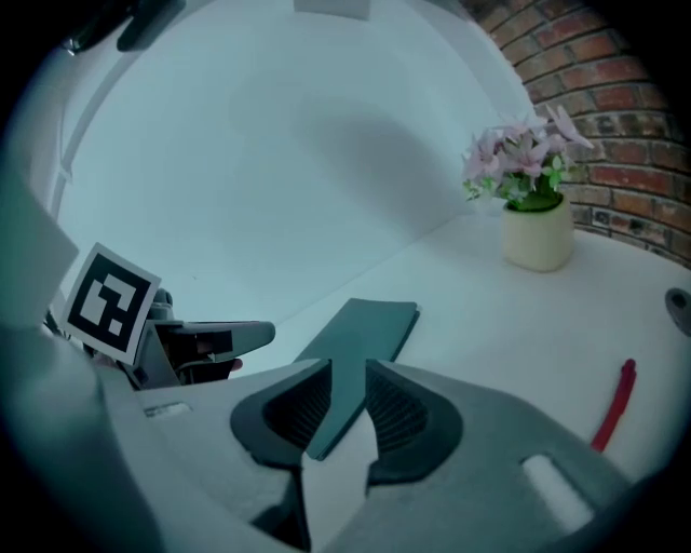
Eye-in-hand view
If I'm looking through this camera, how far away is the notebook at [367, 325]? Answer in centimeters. Estimated at 25.1 cm.
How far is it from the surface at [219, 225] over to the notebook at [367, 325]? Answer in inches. Straight line: 17.0 in.
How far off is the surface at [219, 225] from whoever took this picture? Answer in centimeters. That's 35.2 cm.
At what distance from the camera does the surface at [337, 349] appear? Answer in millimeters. Approximately 242 mm.
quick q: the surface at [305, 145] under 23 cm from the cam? No
